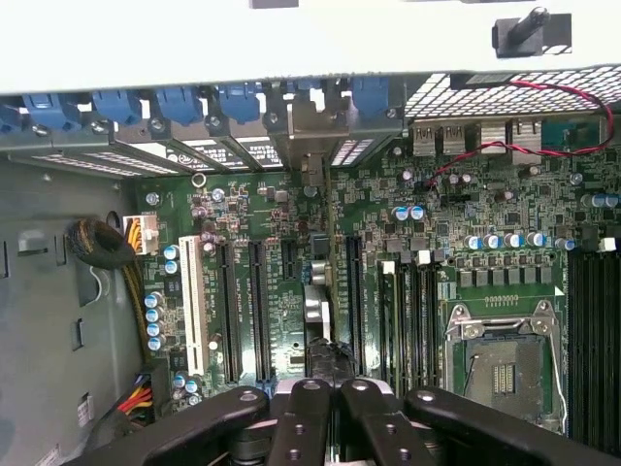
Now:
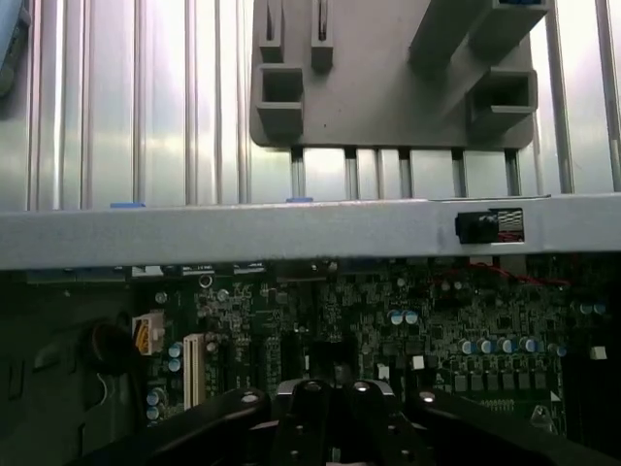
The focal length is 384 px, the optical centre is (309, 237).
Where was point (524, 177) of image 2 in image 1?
hidden
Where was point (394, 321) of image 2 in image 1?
[399, 217]
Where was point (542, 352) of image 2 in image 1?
[549, 248]
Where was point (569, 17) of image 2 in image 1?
out of view
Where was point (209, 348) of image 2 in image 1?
[206, 248]
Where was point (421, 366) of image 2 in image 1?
[427, 261]
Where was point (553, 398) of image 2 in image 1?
[557, 293]
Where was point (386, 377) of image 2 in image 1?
[391, 271]
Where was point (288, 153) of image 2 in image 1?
hidden
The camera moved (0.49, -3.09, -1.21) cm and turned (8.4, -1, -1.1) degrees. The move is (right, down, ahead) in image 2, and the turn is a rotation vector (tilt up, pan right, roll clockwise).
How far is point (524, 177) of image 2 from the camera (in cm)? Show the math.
Same point in image 1: hidden, so can't triangulate
Depth by eye ≈ 28.3 cm
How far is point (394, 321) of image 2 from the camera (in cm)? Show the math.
Same point in image 1: (399, 217)
Lens distortion: small
Corrected for the turn = (399, 217) rotated by (-8.4, 1, 1.1) degrees = (406, 275)
Shift in y = 275 − 321 = -46 px
Pixels from centre = 275 − 237 = 38 px
Depth = (focal length × move down − pixels from centre × move ahead) ÷ shift = (384 × (-3.09) − 38 × (-1.21)) ÷ (-46) = (-1186.56 − (-45.98)) ÷ (-46) = -1140.58 ÷ (-46) = 24.8 cm
